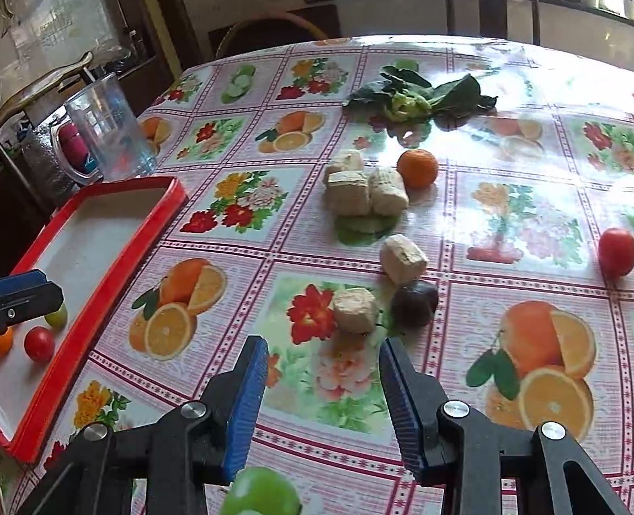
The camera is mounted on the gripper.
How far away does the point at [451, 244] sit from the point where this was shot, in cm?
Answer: 22.3 cm
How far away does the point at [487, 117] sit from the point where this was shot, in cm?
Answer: 31.5 cm
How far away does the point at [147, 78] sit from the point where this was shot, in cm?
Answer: 131.2 cm
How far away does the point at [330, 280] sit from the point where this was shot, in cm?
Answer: 22.5 cm
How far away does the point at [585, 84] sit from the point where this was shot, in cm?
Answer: 30.2 cm
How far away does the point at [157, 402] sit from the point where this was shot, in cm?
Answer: 18.4 cm
